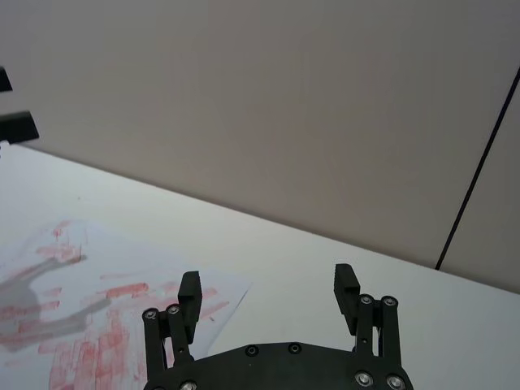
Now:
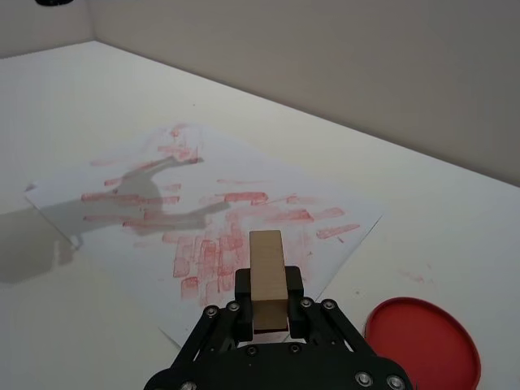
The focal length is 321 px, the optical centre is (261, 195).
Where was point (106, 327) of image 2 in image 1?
out of view
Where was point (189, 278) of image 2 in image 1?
[65, 386]
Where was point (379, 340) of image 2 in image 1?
out of view
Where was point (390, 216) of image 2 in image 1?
[255, 288]
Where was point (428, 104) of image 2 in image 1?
[282, 185]
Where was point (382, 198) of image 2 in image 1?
[249, 272]
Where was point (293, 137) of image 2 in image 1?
[175, 223]
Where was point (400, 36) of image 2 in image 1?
[252, 135]
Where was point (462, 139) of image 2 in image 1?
[312, 211]
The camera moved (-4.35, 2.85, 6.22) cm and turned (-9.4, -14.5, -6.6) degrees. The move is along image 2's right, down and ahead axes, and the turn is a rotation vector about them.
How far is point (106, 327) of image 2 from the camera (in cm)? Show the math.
Match in image 1: out of view, so can't triangulate
Depth by eye ≈ 20.0 cm
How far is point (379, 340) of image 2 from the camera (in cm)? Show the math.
Match in image 1: out of view, so can't triangulate
Depth by eye ≈ 19.2 cm
